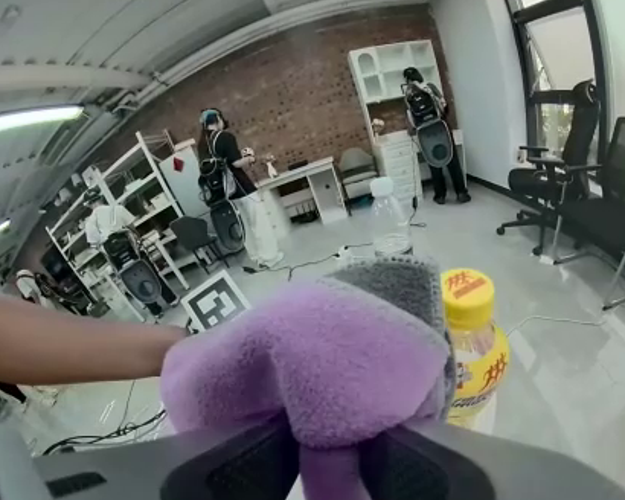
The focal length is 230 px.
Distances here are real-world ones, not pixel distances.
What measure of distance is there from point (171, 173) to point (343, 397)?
137.21 inches

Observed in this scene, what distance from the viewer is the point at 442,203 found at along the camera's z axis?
8.026ft

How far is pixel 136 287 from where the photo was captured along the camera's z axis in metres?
2.12

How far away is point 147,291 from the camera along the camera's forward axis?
7.162ft

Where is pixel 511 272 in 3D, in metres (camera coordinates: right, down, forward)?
(1.291, 0.089, 1.197)

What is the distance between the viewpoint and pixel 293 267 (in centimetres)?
231.5

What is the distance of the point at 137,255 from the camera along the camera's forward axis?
215.4cm

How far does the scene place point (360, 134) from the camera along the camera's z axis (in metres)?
3.10

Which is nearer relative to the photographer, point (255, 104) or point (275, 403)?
point (275, 403)

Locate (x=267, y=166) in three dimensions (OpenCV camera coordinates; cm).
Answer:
(-64.7, -120.5, 331.5)

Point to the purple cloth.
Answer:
(313, 363)

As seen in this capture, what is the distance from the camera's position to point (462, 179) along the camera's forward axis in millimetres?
2276

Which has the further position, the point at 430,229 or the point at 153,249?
the point at 153,249

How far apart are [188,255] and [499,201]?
14.183 ft

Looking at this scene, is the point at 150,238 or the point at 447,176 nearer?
the point at 150,238

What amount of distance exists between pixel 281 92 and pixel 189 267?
2.92 metres

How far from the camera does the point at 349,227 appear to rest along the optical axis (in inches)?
106.24
